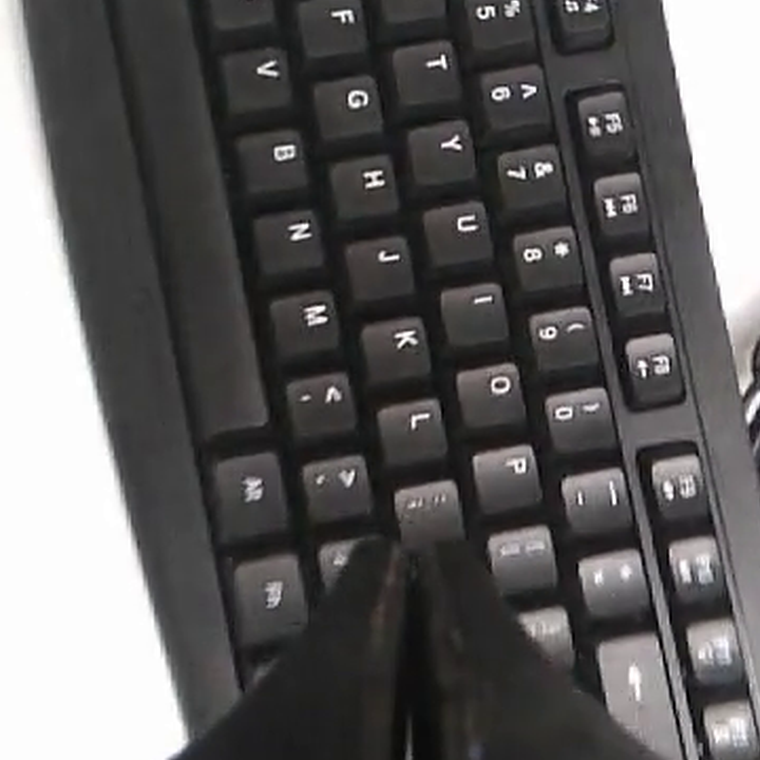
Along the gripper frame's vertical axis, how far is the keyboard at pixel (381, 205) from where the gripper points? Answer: The gripper's vertical error to the keyboard at pixel (381, 205), expressed in its own frame, is 1.1in up.
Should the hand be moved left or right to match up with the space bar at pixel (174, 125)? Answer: Looks like left.
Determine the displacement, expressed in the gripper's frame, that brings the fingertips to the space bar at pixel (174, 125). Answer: Move the gripper 2.0in to the left, 1.8in up and 5.4in forward.
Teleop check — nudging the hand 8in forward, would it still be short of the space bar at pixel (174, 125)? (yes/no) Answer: No
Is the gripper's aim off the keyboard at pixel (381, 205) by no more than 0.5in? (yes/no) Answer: No
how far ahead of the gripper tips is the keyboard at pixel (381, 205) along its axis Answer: Around 5.2in to go.
